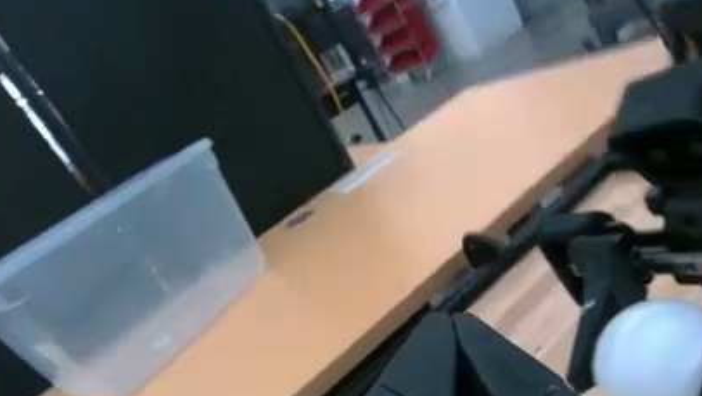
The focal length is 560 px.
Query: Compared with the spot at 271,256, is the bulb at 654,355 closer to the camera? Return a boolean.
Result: True
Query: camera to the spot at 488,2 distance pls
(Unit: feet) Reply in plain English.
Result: From the viewpoint of this photo, the spot at 488,2 is 19.8 feet away.
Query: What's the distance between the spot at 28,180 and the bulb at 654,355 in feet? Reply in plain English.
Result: A straight line from the spot at 28,180 to the bulb at 654,355 would be 4.4 feet long.
